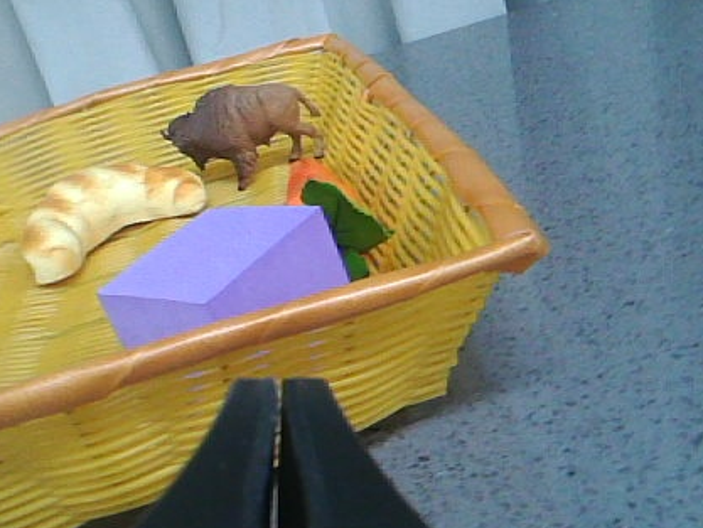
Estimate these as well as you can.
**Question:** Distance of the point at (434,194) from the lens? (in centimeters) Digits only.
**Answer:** 29.3

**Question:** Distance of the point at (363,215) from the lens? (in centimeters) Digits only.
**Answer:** 30.5

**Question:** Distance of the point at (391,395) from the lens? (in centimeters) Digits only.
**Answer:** 25.3

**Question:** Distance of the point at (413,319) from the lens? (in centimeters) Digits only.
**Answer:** 22.7

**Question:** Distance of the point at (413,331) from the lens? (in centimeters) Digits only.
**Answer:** 23.1

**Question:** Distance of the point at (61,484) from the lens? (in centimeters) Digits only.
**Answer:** 23.3

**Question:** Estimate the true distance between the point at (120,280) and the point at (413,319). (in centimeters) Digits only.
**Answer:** 10.8

